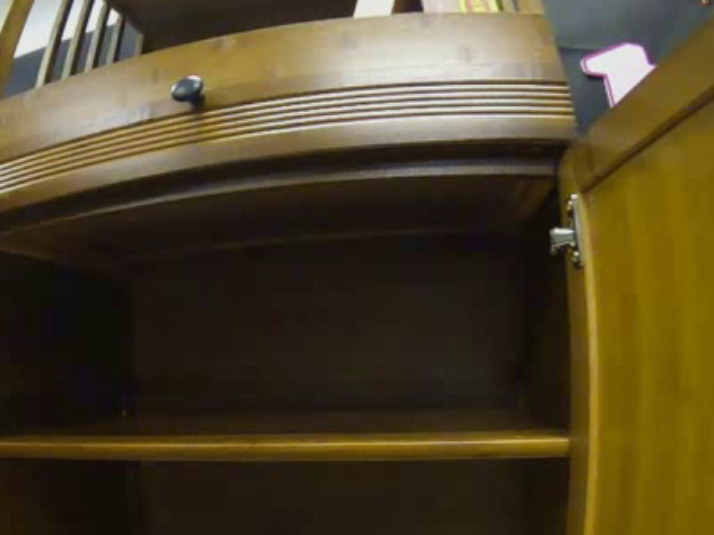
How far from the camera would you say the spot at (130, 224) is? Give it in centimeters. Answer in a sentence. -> The range from the camera to the spot at (130, 224) is 50.7 cm.
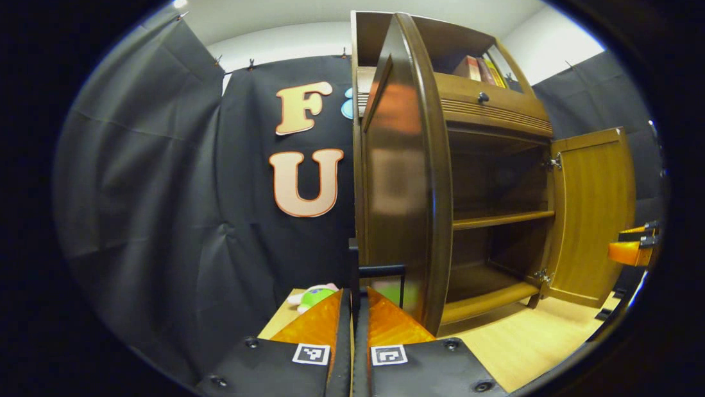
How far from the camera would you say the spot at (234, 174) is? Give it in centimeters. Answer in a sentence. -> The range from the camera to the spot at (234, 174) is 84.3 cm.
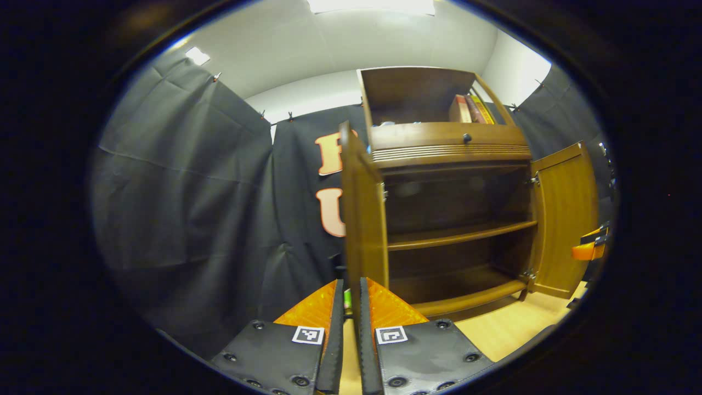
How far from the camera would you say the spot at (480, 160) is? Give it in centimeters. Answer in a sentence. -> The range from the camera to the spot at (480, 160) is 39.2 cm.
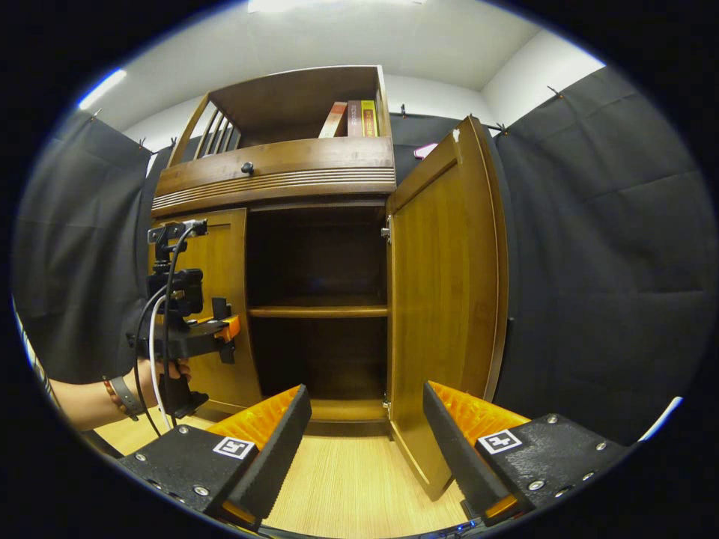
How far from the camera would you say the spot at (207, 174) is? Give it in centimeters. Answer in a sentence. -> The range from the camera to the spot at (207, 174) is 39.4 cm.
